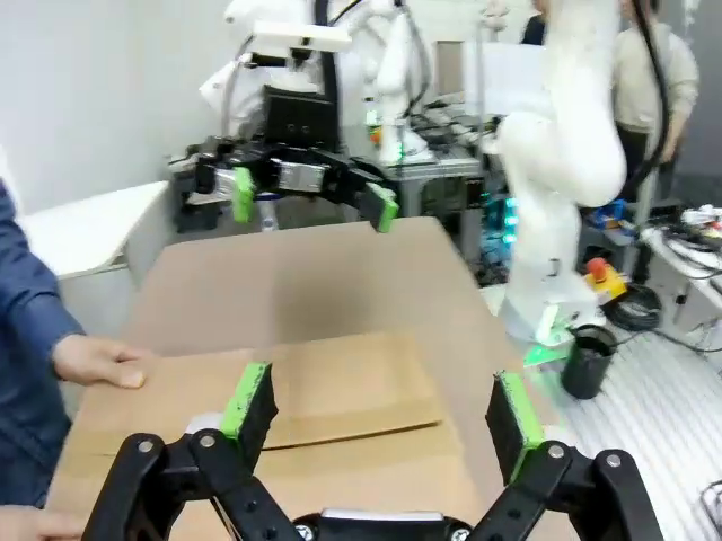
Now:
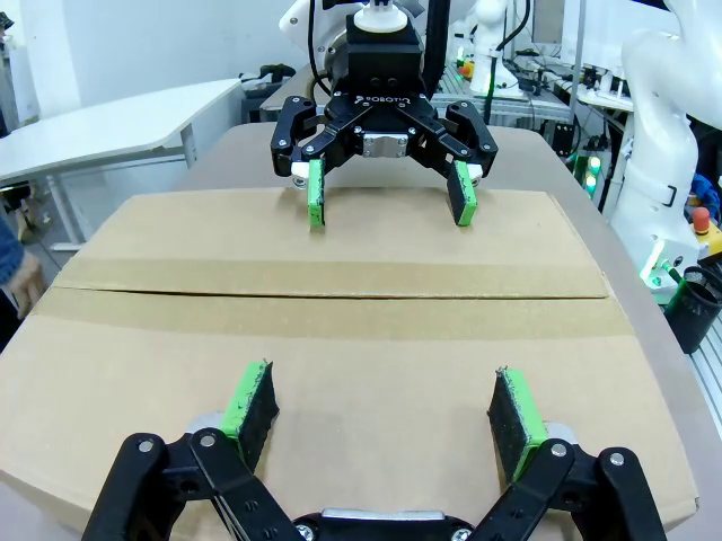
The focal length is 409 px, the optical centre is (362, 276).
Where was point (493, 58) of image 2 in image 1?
[399, 126]
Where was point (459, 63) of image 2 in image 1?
[370, 129]
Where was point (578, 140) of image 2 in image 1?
[492, 184]
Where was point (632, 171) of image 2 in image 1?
[518, 249]
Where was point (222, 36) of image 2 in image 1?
[146, 121]
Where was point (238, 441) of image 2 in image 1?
on the gripper
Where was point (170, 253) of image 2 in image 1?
[145, 427]
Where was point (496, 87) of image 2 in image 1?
[406, 154]
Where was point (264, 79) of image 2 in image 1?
[190, 159]
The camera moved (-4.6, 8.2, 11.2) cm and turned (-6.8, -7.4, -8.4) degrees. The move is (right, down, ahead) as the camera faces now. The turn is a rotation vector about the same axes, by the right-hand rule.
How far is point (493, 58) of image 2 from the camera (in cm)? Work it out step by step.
Same point in image 1: (399, 126)
Lens distortion: too large to triangulate
Depth ≈ 132.0 cm
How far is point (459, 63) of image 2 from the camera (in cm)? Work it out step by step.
Same point in image 1: (370, 129)
Lens distortion: too large to triangulate
Depth ≈ 179.8 cm
